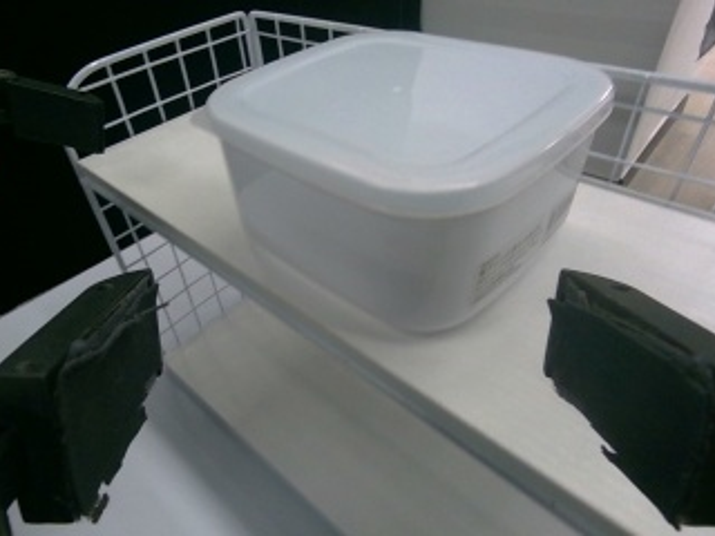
Question: what depth is the spot at (447, 188) at
Answer: 12.7 cm.

Question: how far away is the spot at (217, 264) from the camera in this shot
Answer: 21.5 cm.

Question: How far away from the viewer does the spot at (655, 425) sit?
Answer: 7.3 cm.

Question: is the spot at (302, 222) nearer to camera compared to the spot at (249, 412)
Answer: Yes.

Question: Say the depth of the spot at (494, 177).
Answer: 13.1 cm.

Question: From the camera, how far is the spot at (309, 253)?
Answer: 18.1 cm.

